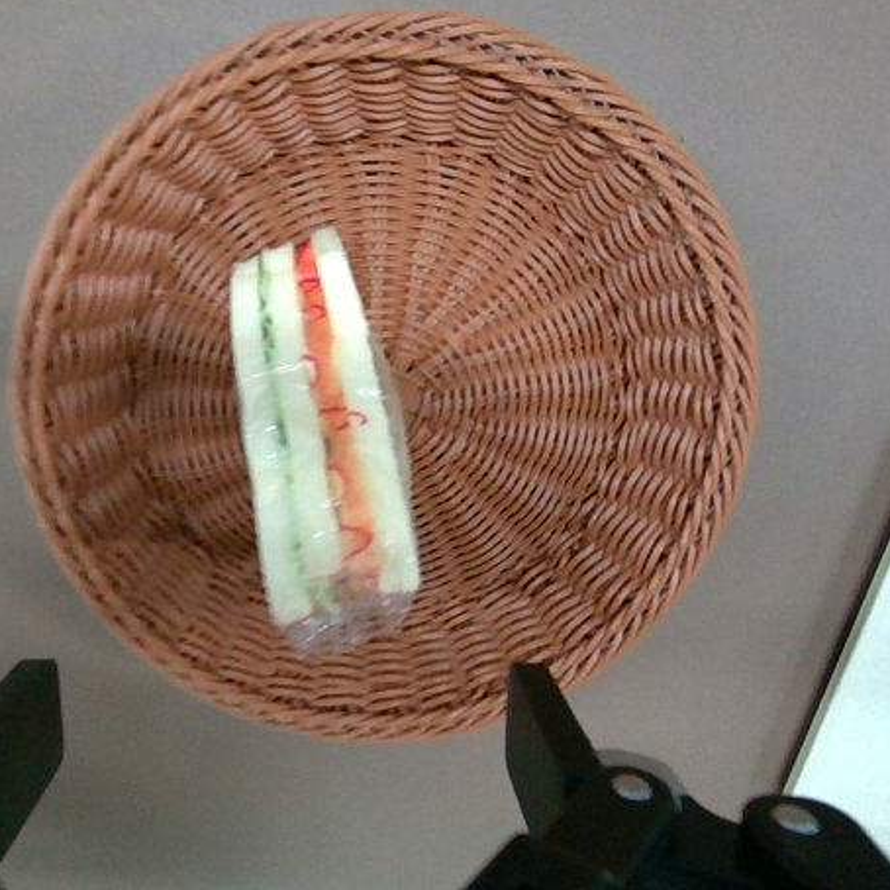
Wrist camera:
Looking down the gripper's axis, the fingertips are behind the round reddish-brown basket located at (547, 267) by 179 millimeters.
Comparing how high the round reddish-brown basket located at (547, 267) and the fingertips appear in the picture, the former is higher.
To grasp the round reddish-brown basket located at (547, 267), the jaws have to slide right.
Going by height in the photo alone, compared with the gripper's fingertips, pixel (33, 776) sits lower.
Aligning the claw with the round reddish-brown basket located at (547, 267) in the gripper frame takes 99 millimeters to the right and 93 millimeters up.
